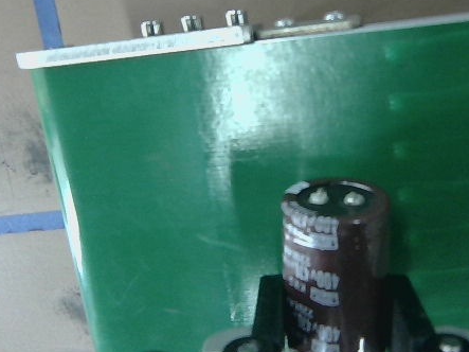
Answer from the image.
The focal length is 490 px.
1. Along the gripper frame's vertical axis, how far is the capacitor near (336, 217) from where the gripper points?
0.04 m up
